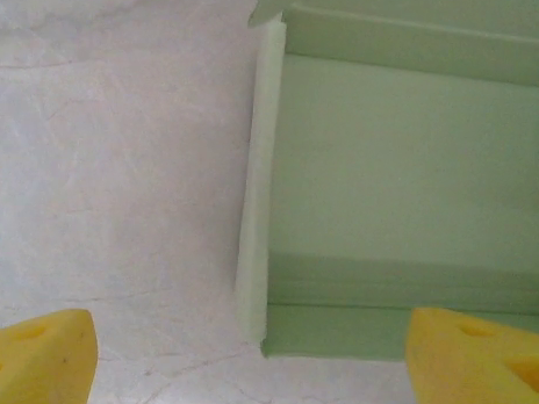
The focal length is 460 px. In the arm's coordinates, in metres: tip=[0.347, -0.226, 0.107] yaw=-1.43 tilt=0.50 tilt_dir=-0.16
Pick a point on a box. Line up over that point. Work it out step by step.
Box: pixel (437, 130)
Where the gripper would land: (212, 255)
Gap right in the image ≈ 0.094 m
Gap up in the image ≈ 0.049 m
Image right, in the arm's axes = (cos(yaw), sin(yaw)) = (cos(-1.43), sin(-1.43)) = (0.140, -0.990)
Image up, in the arm's axes = (-sin(yaw), cos(yaw)) = (0.990, 0.140)
Move = gap right × image right + gap up × image up = 0.094 × (0.140, -0.990) + 0.049 × (0.990, 0.140) = (0.062, -0.086) m
Target = tip + move = (0.347, -0.226) + (0.062, -0.086) = (0.409, -0.312) m
Length of the move = √(0.062² + (-0.086)²) = 0.106 m
Lined up before the move (within 0.02 m)? 0.106 ≥ 0.02, so no
